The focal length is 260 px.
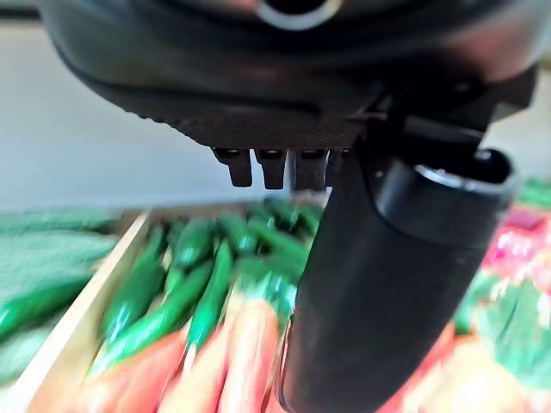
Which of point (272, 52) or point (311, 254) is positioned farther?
point (311, 254)

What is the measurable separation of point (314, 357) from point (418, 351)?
0.030 metres

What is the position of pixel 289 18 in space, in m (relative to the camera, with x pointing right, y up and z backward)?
(0.000, 0.029, -0.039)

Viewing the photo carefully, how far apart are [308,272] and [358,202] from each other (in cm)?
3.1

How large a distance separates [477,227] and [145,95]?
7.1cm

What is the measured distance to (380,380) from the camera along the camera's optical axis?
0.074 metres

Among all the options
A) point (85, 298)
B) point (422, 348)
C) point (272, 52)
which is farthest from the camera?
point (85, 298)

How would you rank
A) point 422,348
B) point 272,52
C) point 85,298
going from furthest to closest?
point 85,298, point 422,348, point 272,52

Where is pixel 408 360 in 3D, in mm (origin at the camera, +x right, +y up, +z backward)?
(31, -37, -68)

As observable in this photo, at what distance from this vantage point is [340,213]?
0.063m

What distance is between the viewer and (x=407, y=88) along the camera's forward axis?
0.048m

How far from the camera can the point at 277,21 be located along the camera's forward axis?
39mm

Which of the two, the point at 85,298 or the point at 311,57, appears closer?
the point at 311,57

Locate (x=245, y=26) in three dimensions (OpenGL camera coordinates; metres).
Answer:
(-0.006, 0.029, -0.039)

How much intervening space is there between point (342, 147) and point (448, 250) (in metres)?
0.041

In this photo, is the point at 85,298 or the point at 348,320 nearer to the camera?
the point at 348,320

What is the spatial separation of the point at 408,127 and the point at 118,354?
0.921 ft

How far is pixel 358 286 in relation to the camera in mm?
62

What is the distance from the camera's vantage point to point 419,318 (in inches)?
2.40

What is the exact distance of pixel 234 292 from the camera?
0.974 feet

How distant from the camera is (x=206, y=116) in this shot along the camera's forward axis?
6.1 cm

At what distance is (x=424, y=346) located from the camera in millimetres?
65

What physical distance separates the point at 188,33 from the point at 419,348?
8.2cm
